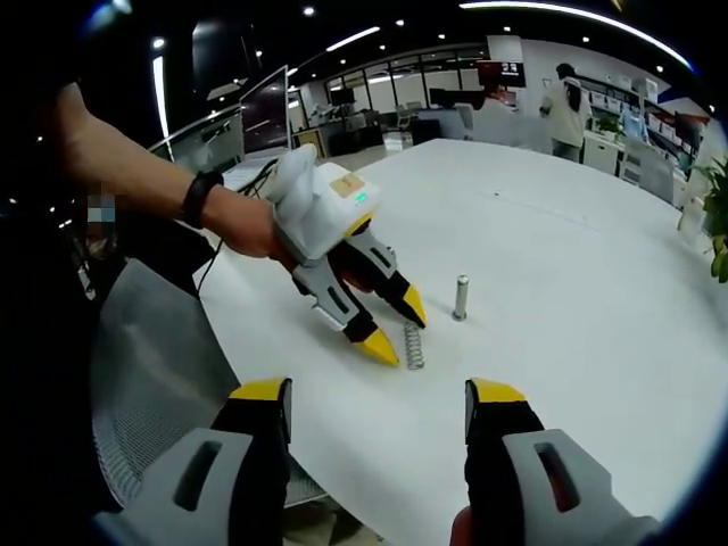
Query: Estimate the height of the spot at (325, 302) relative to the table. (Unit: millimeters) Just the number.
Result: 84
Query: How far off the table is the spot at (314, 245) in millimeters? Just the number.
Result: 139
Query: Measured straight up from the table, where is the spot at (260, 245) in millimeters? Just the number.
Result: 132
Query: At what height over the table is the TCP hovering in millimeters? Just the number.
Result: 94
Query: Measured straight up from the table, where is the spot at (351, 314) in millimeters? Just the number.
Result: 67
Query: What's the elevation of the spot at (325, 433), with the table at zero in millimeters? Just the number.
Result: 0
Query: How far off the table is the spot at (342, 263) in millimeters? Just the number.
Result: 84
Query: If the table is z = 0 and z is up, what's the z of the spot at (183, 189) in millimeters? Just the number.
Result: 211
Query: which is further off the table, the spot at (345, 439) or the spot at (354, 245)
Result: spot at (354, 245)
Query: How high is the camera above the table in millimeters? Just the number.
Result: 221
